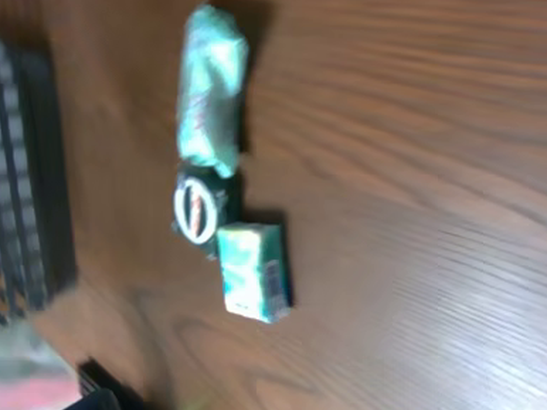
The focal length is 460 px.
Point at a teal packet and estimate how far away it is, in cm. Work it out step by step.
Pixel: (251, 241)
Endpoints: (248, 225), (258, 319)
Size in pixels = sqrt((258 - 248)**2 + (319 - 225)**2) = 95 px
Physical size ~ 7.5 cm
Depth = focal length * physical size / size in pixels = 460 * 7.5 / 95 = 36.3 cm
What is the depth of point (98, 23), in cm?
45.9
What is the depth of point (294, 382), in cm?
40.7
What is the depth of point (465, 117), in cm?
25.6
